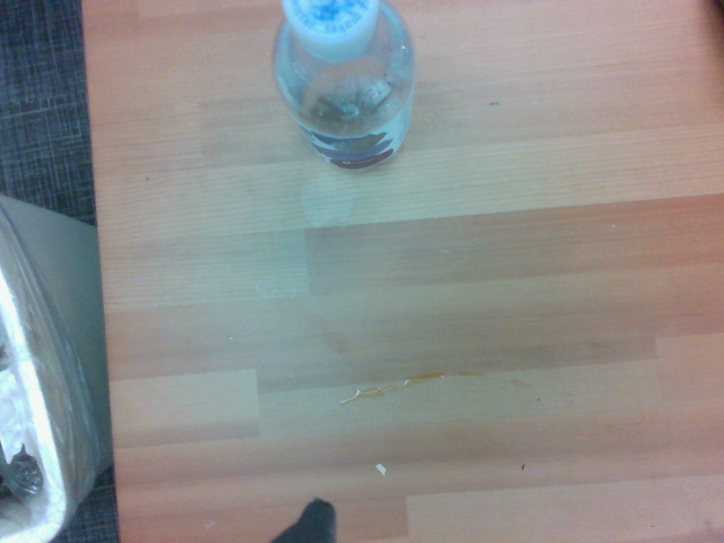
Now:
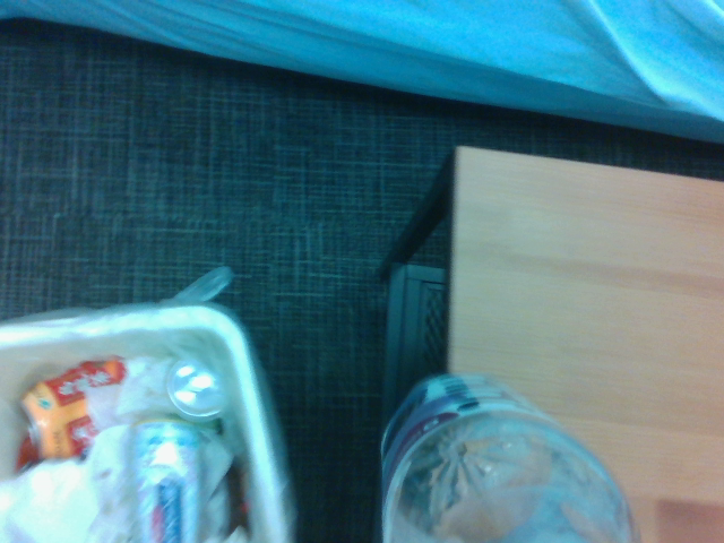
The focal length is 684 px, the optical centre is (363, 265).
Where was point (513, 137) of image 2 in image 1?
out of view
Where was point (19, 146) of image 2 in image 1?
out of view
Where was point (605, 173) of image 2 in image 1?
out of view
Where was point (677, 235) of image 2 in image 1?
out of view
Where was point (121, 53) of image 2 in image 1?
out of view
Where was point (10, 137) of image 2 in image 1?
out of view
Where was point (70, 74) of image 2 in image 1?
out of view
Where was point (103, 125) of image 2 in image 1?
out of view
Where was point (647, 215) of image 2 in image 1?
out of view
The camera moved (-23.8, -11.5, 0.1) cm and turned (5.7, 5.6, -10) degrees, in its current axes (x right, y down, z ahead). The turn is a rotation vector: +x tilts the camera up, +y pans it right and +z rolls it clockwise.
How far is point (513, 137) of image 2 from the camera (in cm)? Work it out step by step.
In image 1: out of view, so can't triangulate
Estimated depth ≈ 104.7 cm
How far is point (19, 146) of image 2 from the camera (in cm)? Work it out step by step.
In image 1: out of view, so can't triangulate
Estimated depth ≈ 96.8 cm
